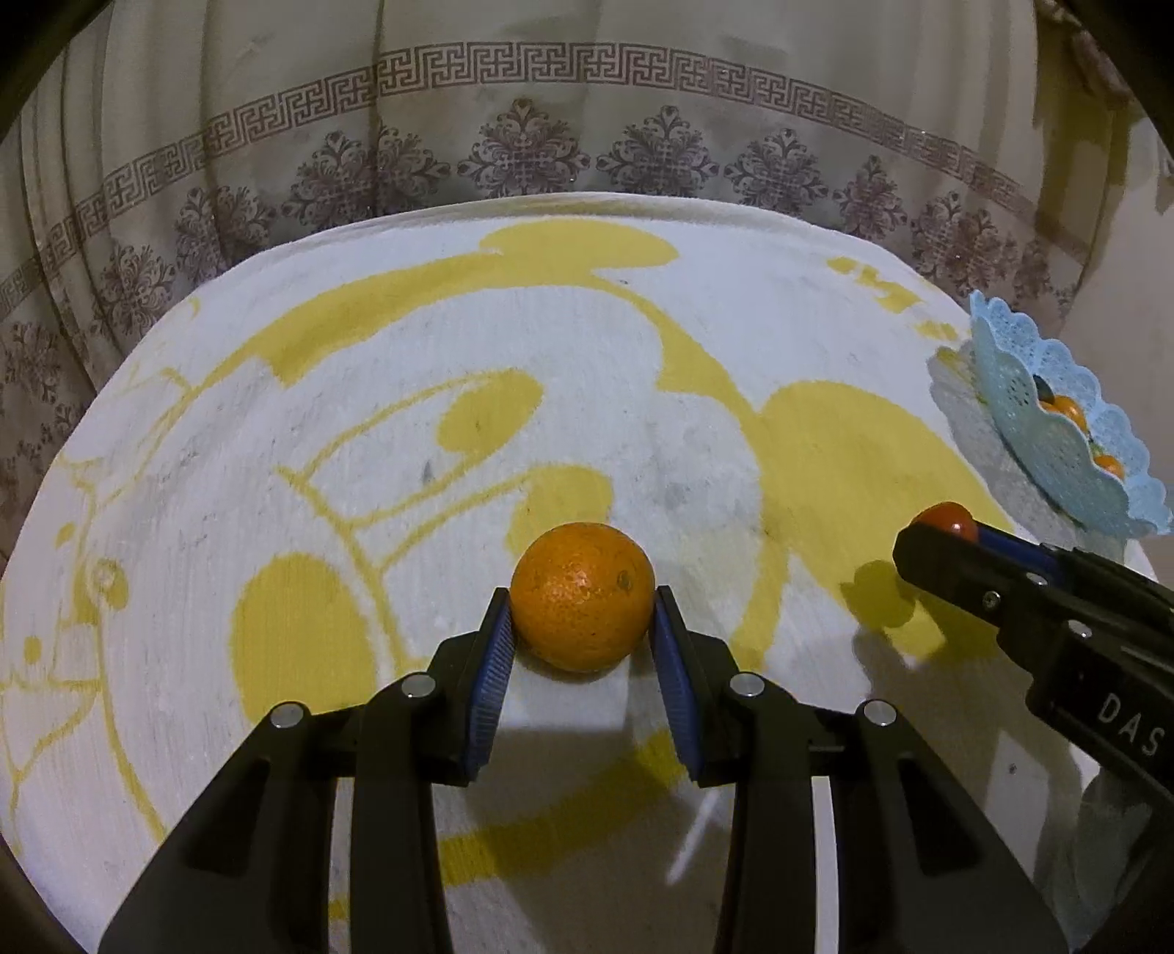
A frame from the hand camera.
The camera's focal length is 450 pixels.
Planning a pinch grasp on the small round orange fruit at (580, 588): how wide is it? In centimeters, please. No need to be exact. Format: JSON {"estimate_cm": 4}
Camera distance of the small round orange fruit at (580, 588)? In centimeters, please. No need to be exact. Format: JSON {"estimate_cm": 10}
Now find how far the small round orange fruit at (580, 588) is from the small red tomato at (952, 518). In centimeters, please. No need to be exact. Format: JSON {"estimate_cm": 12}
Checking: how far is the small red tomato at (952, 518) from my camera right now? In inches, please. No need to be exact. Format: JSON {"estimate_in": 4}
